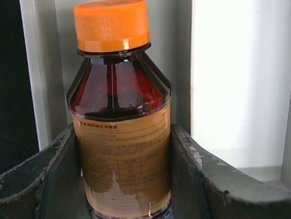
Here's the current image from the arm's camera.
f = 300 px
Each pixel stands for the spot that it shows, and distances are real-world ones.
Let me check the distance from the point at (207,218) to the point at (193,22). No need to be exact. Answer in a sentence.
My estimate is 3 in.
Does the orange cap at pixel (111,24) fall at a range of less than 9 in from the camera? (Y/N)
Y
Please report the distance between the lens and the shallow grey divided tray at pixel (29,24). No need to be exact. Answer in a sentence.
It's 5 in away.
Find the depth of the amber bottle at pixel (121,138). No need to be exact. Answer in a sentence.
It's 4 in away.
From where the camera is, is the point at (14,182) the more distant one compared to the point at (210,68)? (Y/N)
N
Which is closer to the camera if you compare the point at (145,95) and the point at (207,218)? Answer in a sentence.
The closer one is the point at (207,218).
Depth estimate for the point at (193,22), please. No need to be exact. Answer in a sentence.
Its depth is about 5 in.
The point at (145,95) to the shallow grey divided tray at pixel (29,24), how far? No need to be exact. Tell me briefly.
Roughly 2 in.
